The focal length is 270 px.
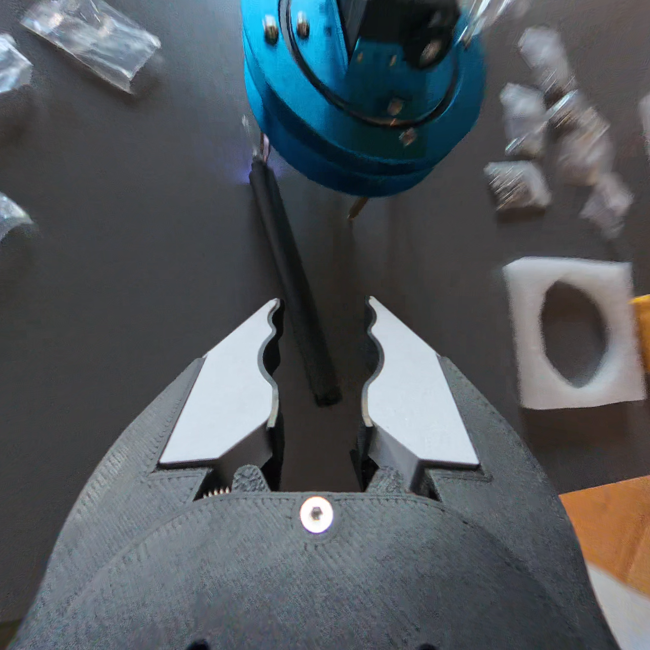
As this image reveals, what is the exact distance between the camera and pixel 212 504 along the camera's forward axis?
0.170 ft

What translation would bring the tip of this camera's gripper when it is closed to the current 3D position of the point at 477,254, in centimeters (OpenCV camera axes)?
(12.4, -4.3, 6.9)

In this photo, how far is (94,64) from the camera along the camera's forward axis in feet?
0.54

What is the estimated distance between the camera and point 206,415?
7.3 cm

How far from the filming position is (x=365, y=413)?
0.07m

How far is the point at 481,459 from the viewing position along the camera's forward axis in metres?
0.06

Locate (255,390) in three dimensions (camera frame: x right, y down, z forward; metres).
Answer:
(-0.021, 0.019, 0.081)

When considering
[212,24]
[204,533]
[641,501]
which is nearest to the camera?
[204,533]

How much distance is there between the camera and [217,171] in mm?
177

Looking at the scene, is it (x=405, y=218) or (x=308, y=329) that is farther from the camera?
(x=405, y=218)

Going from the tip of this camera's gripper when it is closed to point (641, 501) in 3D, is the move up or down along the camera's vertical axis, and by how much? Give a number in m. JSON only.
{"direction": "down", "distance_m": 1.166}

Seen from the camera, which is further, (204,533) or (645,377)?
(645,377)

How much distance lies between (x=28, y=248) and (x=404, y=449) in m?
0.21

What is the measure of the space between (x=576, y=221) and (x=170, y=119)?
342 millimetres

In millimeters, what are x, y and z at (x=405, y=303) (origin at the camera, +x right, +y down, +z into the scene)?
(59, -16, 201)

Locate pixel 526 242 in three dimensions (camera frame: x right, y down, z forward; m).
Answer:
(0.174, -0.071, 0.235)

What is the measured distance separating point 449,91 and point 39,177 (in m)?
0.22

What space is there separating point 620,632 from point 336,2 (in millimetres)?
687

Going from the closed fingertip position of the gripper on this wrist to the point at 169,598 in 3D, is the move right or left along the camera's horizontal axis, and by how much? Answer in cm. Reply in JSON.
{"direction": "left", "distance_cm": 2.3}

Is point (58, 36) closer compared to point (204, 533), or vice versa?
point (204, 533)

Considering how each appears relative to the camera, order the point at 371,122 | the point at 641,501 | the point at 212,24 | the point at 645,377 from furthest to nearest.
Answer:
1. the point at 641,501
2. the point at 645,377
3. the point at 212,24
4. the point at 371,122

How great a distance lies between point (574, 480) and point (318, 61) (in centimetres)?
32.9

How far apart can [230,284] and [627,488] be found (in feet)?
9.14

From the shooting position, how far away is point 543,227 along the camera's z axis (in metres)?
0.24

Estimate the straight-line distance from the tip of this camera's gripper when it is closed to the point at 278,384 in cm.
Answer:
6.2

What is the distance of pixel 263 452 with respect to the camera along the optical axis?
0.07 meters

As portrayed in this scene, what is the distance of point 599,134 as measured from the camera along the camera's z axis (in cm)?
26.4
